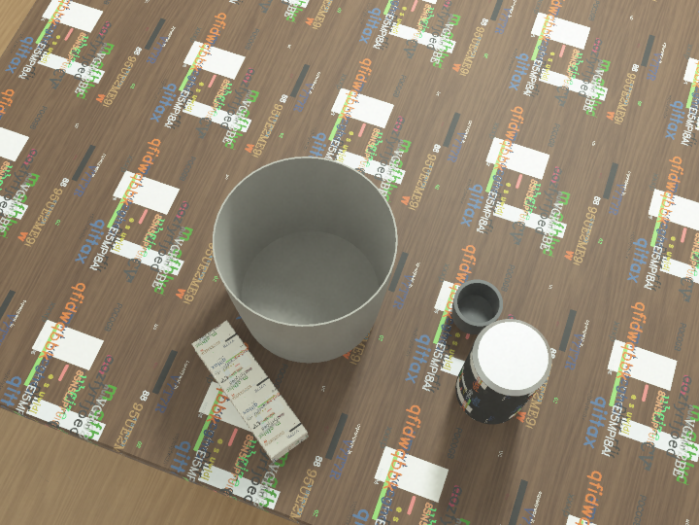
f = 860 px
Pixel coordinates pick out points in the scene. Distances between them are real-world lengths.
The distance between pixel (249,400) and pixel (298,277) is 0.138 m.
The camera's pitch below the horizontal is 68 deg.
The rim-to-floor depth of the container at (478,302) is 0.029 m.
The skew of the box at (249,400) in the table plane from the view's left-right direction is 53 deg.
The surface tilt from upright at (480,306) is 90 deg.
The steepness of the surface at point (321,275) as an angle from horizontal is 0 deg.
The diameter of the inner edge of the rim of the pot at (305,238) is 0.154 m.
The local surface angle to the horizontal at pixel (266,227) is 86 deg.
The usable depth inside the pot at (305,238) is 0.138 m.
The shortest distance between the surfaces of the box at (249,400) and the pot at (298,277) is 0.012 m.
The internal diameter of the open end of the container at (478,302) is 0.040 m.
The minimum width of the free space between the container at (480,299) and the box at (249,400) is 0.178 m.
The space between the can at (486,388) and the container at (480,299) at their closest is 0.022 m.
